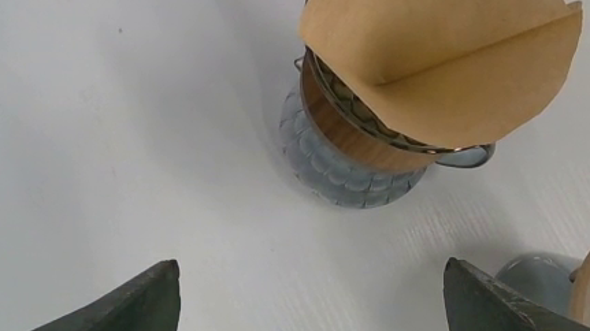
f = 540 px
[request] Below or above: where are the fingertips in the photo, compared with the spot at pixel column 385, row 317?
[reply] Above
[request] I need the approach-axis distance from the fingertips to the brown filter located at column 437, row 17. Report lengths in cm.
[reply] About 15.0cm
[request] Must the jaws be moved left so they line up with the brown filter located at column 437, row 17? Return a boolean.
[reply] False
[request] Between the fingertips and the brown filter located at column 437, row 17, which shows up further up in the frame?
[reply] The brown filter located at column 437, row 17
